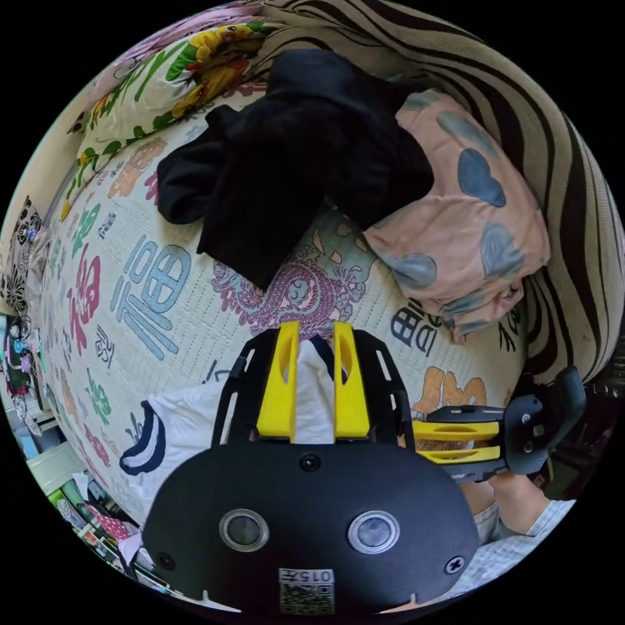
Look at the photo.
<question>Distance of the point at [252, 230] from the lens? In cm, please.</question>
<answer>Around 14.1 cm.</answer>
<question>Say the depth of the point at [222, 226]. In cm, please.</question>
<answer>Around 13.6 cm.</answer>
<question>Compute the depth of the point at [217, 244] in camera coordinates. In cm, please.</question>
<answer>Around 14.0 cm.</answer>
<question>i need the depth for the point at [207, 245]
In cm, please.</question>
<answer>Around 13.8 cm.</answer>
<question>How much is the distance from the point at [291, 209] to the point at [207, 245]? In cm, please.</question>
<answer>Around 8.1 cm.</answer>
